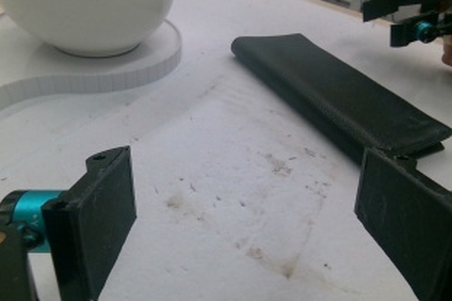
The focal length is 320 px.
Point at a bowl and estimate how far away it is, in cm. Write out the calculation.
Position in the image: (90, 16)
Opposite edges: (15, 22), (162, 22)
Size in pixels = 162 - 15 = 147 px
Actual size: about 10.5 cm
Distance from the camera = focal length * actual size / size in pixels = 320 * 10.5 / 147 = 22.9 cm
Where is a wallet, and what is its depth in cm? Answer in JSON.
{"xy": [337, 98], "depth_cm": 24.8}
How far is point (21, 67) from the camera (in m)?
0.230
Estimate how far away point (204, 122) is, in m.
0.233
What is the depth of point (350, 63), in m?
0.356
